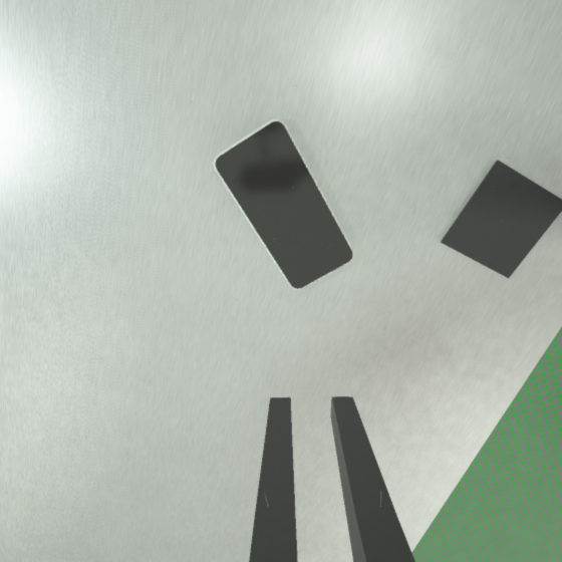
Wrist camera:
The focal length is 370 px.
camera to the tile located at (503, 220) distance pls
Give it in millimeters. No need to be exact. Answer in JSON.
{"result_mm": 382}

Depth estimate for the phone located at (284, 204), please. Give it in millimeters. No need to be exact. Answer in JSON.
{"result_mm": 360}

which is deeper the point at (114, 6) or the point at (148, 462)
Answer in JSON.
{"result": "point at (148, 462)"}

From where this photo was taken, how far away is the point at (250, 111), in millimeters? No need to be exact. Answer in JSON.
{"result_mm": 334}

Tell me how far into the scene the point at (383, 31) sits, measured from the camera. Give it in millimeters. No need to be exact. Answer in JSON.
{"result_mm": 315}

